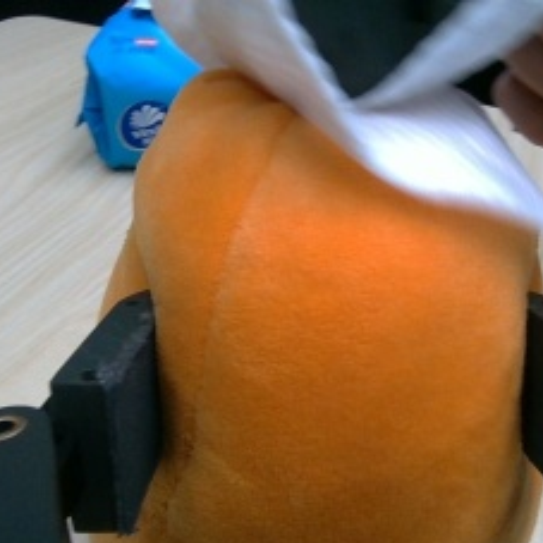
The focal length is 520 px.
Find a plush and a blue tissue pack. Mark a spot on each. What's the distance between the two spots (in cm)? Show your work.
Plush: at (340, 290), depth ≈ 7.0 cm
Blue tissue pack: at (139, 65), depth ≈ 28.3 cm
Difference in the image plane ≈ 15.0 cm
Depth difference = 28.3 - 7.0 = 21.3 cm
Total distance = √(difference in the image plane² + depth difference²) = √(15.0² + 21.3²) = 26.1 cm
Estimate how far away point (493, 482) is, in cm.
8.0
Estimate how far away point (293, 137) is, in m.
0.07
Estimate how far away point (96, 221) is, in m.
0.28
